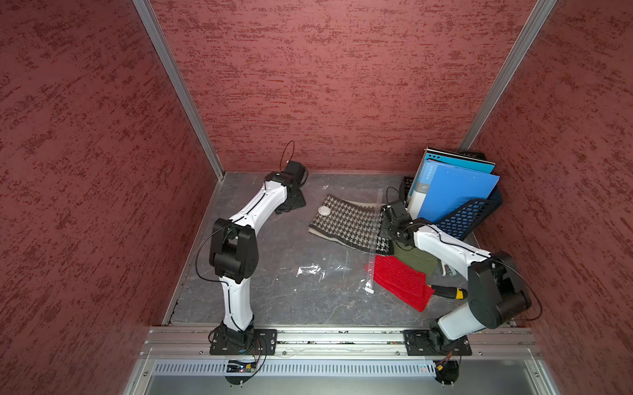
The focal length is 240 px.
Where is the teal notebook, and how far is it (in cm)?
(443, 155), 87.8 cm
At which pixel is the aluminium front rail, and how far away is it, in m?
(294, 343), 0.765 m
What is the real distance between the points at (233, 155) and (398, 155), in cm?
81.1
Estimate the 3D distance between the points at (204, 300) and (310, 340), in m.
0.393
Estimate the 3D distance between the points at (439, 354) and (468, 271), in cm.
42.5
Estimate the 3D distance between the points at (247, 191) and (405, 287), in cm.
80.6
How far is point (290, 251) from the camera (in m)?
0.980
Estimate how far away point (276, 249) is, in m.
0.949
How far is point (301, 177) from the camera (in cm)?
78.7
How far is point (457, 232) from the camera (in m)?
0.947
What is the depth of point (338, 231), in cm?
98.9
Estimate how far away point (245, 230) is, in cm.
51.4
